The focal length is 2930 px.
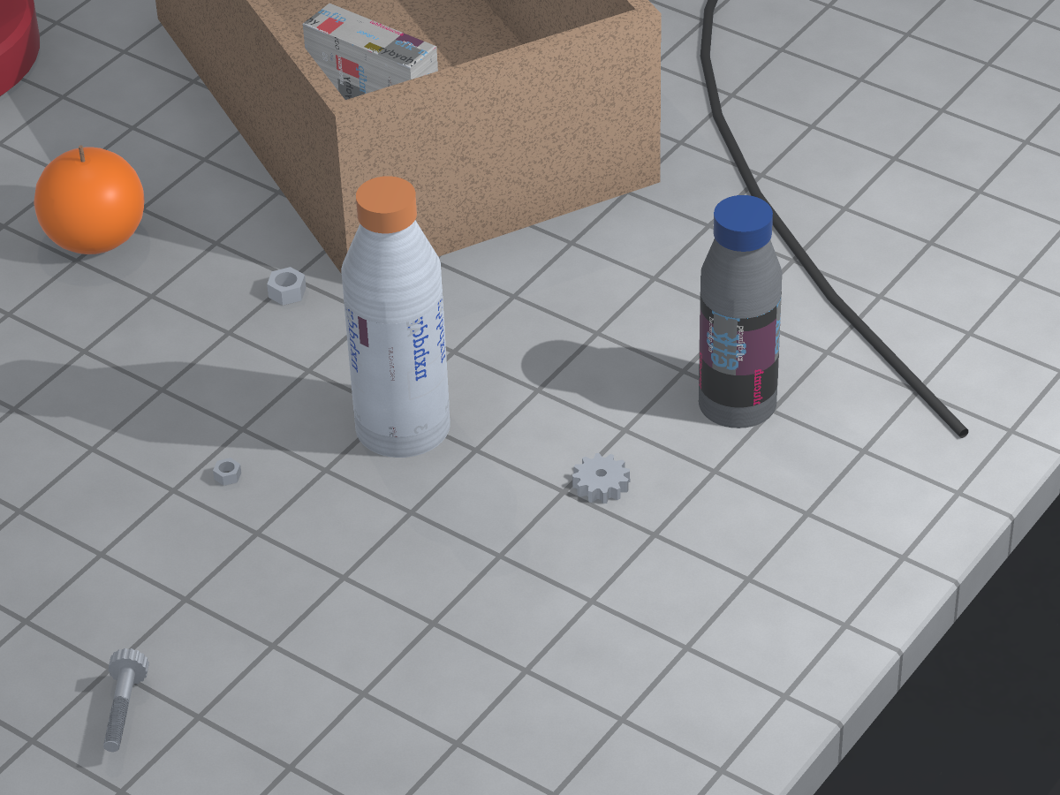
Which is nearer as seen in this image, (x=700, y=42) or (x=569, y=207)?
(x=569, y=207)

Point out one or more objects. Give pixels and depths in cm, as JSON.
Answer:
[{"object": "bottle", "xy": [739, 316], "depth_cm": 151.4}, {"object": "gear", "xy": [601, 478], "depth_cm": 152.9}]

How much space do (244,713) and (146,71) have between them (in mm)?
542

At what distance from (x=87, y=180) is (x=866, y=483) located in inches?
18.58

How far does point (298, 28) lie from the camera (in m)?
1.846

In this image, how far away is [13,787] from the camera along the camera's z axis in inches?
54.87

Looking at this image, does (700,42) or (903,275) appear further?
(700,42)

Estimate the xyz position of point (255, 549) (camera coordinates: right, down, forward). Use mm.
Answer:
(-141, 78, 1508)

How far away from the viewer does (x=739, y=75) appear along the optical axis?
70.95 inches

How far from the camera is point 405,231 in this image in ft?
4.834

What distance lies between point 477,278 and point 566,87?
11.9 cm

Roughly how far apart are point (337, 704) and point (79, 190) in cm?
38.2

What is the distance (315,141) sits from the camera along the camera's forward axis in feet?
5.352

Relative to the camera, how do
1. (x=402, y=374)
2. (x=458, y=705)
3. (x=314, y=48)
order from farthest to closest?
(x=314, y=48)
(x=402, y=374)
(x=458, y=705)

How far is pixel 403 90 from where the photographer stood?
159.7 cm

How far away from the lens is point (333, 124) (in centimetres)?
159.0

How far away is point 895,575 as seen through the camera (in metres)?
1.483

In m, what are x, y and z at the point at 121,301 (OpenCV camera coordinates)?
(-0.231, -0.054, 1.657)
